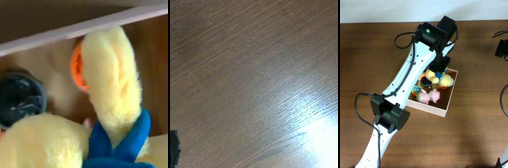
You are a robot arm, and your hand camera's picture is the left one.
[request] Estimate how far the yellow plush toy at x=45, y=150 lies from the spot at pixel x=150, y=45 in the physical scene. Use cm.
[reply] ~18.0 cm
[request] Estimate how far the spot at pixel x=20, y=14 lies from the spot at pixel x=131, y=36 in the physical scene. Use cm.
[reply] ~9.9 cm
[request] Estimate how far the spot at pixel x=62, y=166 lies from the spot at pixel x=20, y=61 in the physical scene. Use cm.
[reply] ~16.4 cm
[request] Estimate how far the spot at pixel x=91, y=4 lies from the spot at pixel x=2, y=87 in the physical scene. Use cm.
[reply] ~10.5 cm
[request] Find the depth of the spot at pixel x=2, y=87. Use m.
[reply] ~0.221 m
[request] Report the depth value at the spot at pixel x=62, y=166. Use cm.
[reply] ~8.4 cm
